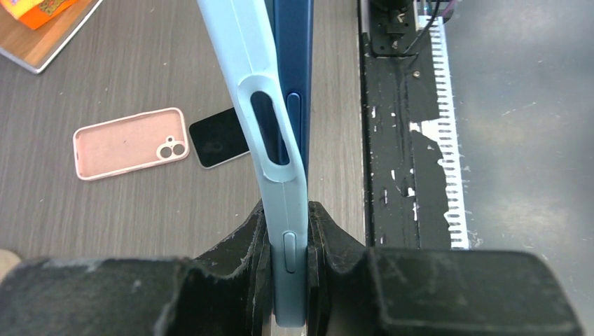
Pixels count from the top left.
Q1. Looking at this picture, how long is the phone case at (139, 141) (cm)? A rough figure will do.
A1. 16 centimeters

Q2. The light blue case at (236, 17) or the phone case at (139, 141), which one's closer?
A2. the light blue case

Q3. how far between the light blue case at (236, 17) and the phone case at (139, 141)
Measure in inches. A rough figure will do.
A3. 16 inches

